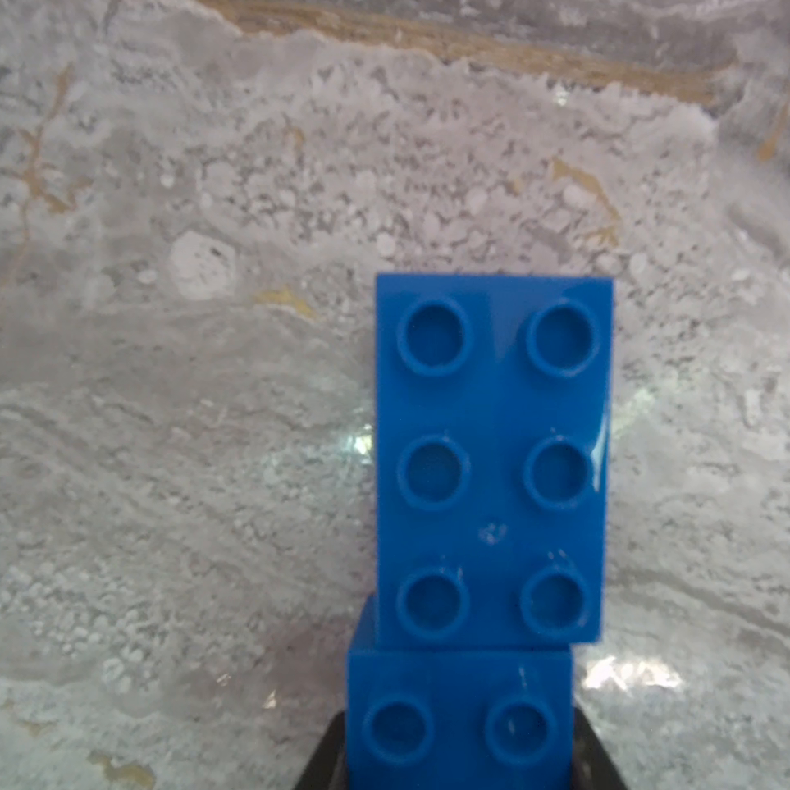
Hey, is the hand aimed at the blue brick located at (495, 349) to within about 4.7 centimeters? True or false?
False.
